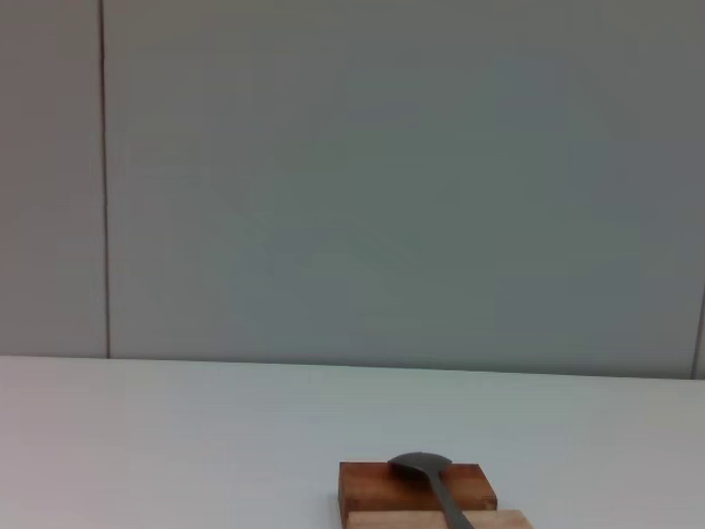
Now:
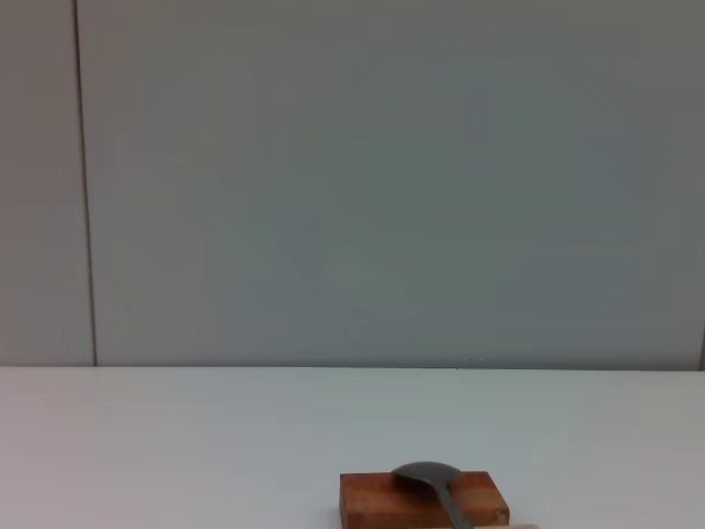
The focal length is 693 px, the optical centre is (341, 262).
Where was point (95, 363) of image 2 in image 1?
[108, 355]
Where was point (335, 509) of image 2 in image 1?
[334, 494]
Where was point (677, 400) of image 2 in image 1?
[666, 406]
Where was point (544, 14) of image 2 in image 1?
[547, 32]
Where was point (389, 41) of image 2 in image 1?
[398, 54]
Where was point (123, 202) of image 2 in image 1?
[140, 201]
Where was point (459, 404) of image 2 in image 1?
[455, 403]
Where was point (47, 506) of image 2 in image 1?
[63, 485]
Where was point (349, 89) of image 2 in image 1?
[359, 99]
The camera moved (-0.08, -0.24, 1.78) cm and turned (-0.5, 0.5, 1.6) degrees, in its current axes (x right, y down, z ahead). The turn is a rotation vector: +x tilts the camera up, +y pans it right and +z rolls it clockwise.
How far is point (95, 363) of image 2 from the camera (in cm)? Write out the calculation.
Match in image 1: (108, 355)
Lens distortion: small
Corrected for the turn = (108, 355) rotated by (0.5, -0.5, -1.6) degrees = (104, 356)
Parallax in x = 104 - 95 = 9 px, too small to triangulate
Estimated depth ≈ 46.2 cm
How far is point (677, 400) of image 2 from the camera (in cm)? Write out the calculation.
Match in image 1: (666, 406)
Lens distortion: small
Corrected for the turn = (666, 406) rotated by (0.5, -0.5, -1.6) degrees = (662, 390)
Parallax in x = 662 - 677 = -15 px
Pixels from centre = 662 - 341 = 321 px
Depth = (focal length * move right - pixels from centre * move ahead) / parallax = (693 * (-0.08) - 321 * 1.78) / (-15) = (-55.44 - 571.38) / (-15) = -626.82 / (-15) = 41.8 cm
